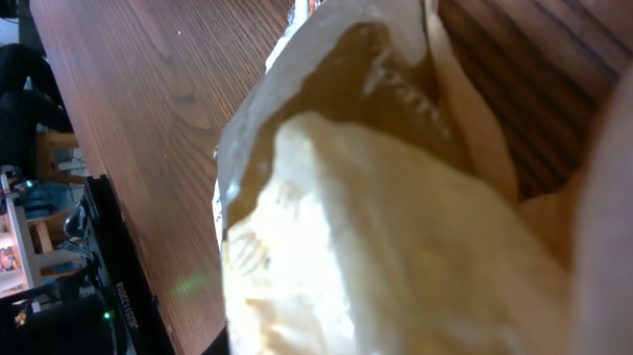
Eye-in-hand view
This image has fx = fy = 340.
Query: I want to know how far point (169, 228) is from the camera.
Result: 10.8 in
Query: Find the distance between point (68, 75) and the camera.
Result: 17.6 in
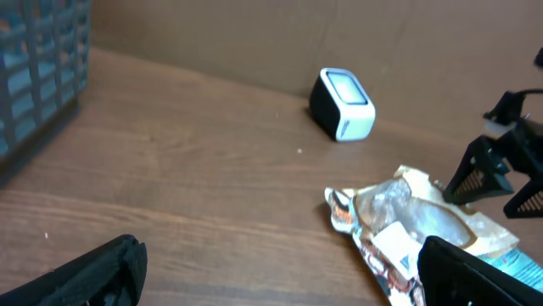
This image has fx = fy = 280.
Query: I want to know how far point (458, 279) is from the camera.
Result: 2.9 in
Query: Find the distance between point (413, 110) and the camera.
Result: 25.6 in
